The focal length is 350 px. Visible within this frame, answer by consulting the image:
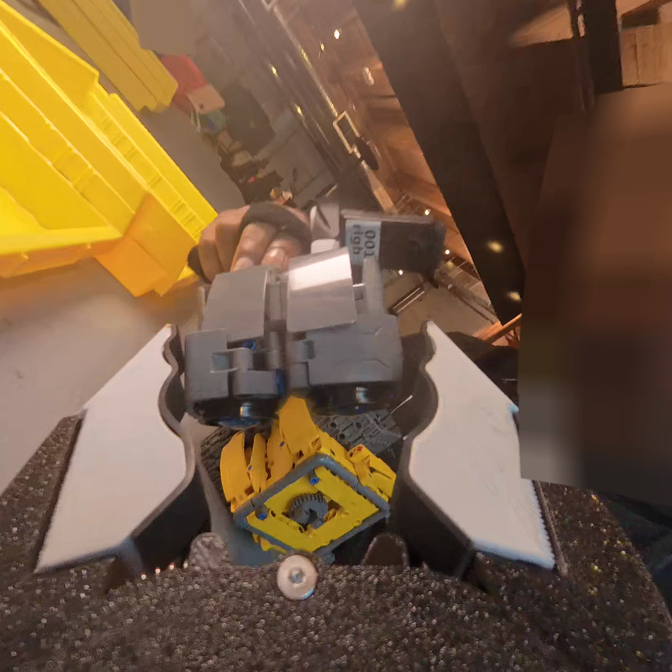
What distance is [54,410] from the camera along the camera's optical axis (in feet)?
0.693

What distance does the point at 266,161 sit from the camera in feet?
15.424

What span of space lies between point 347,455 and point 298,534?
0.073 meters

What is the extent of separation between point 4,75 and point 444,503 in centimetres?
45.7

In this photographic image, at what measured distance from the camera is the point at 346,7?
4.294 m

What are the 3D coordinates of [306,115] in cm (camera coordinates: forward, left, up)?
(514.0, 45.4, 311.1)

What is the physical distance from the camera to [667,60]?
2.641 m

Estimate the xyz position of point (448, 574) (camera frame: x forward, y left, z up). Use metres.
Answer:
(0.066, -0.021, -0.046)

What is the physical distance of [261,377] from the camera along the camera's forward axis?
0.371 feet

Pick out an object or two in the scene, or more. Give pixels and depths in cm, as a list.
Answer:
- grey brick assembly [291, 338]: 11.7 cm
- yellow bins [28, 155]: 30.3 cm
- yellow tracked model [309, 494]: 24.6 cm

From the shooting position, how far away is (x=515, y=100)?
375.7 cm

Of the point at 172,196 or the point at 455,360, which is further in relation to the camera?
the point at 172,196

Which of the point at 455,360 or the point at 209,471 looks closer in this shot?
the point at 455,360

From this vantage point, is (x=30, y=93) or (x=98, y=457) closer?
(x=98, y=457)

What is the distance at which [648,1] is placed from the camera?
2353mm

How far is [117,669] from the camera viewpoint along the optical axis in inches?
1.50

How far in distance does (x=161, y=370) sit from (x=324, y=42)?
6.274 m

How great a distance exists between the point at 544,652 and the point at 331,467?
0.643 feet
